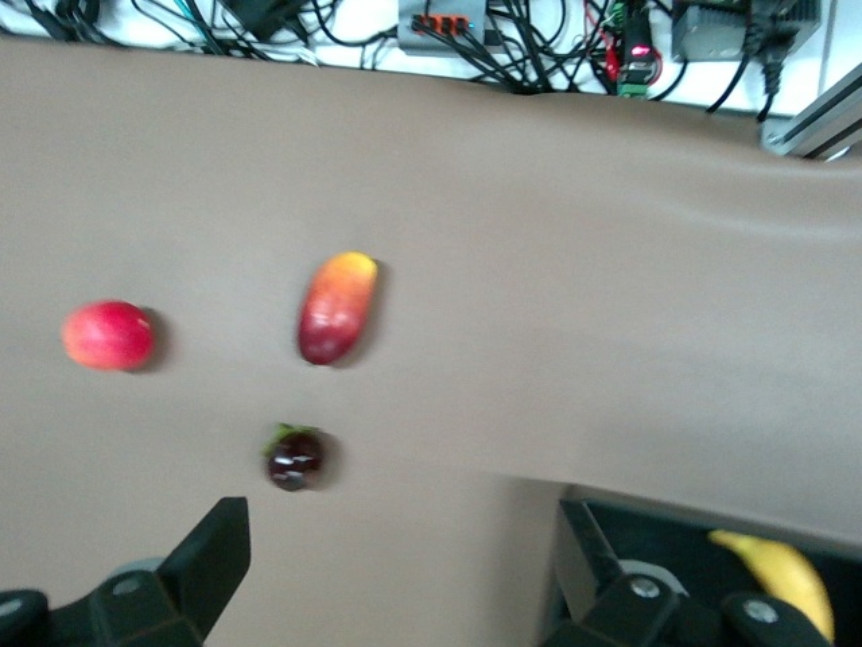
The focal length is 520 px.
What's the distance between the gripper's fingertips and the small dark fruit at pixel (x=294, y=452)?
about 14.6 in
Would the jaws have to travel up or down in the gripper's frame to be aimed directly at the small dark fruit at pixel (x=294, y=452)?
down
